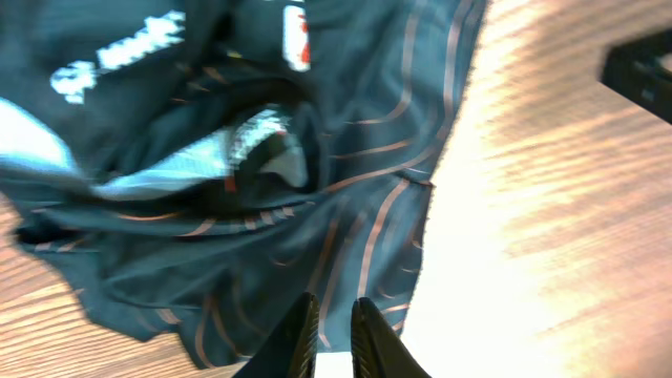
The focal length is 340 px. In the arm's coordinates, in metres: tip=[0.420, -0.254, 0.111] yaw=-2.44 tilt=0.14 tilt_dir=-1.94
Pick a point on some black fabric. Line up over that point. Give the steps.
Black fabric: pixel (192, 264)
Spot straight below the gripper: (313, 186)
Error right in the picture ~ -0.070 m
Error up in the picture ~ -0.048 m
Picture right, in the arm's axes = (cos(yaw), sin(yaw)) = (cos(-2.44), sin(-2.44)) = (-0.764, -0.645)
Picture up, in the arm's axes = (-sin(yaw), cos(yaw)) = (0.645, -0.764)
Move = error right * picture right + error up * picture up = -0.070 * (-0.764, -0.645) + (-0.048) * (0.645, -0.764) = (0.023, 0.082) m
New position = tip + move = (0.420, -0.254) + (0.023, 0.082) = (0.443, -0.172) m
Length of the move = sqrt(0.023**2 + 0.082**2) = 0.085 m
Lined up before the move (within 0.02 m)? 0.085 >= 0.02, so no
